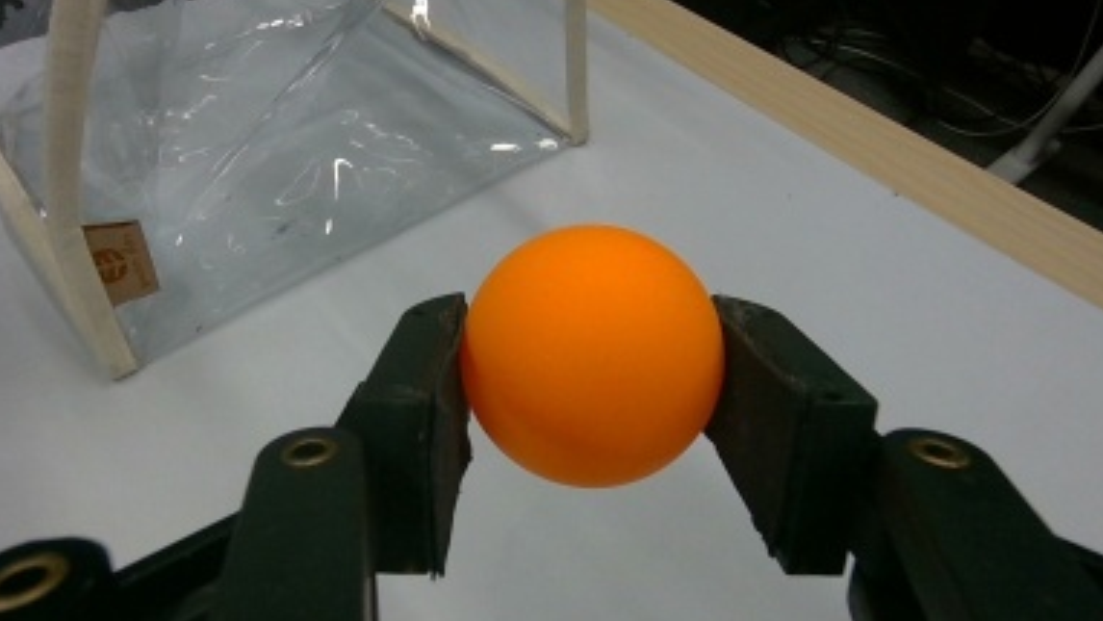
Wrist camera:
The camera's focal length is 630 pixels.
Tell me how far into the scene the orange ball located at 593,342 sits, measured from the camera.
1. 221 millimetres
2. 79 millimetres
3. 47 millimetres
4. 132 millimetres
2.
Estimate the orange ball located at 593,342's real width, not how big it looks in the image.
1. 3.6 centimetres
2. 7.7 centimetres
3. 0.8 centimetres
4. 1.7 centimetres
1.
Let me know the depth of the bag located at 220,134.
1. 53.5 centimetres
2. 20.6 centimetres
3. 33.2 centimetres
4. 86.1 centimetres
3.
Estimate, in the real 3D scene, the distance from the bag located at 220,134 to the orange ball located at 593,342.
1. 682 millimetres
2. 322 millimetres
2.
